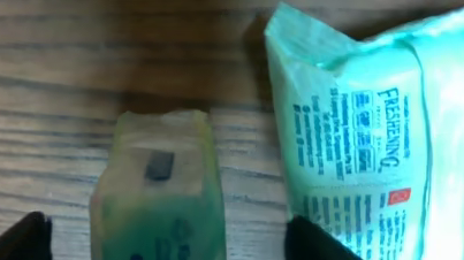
Input: If a text caption were centered exactly between the mint-green packet at (390, 145) and the small pale-green pack at (158, 197), on which side of the caption would the small pale-green pack at (158, 197) be: left or right? Format: JSON
Output: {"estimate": "left"}
Input: With the gripper at the image centre, which of its sides is less likely to bump the small pale-green pack at (158, 197), left or right? Format: JSON
Output: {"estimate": "right"}
Input: The mint-green packet at (390, 145) sits toward which compass direction, east or west, if this photo was taken with the camera level and looking south? Format: JSON
Output: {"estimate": "west"}
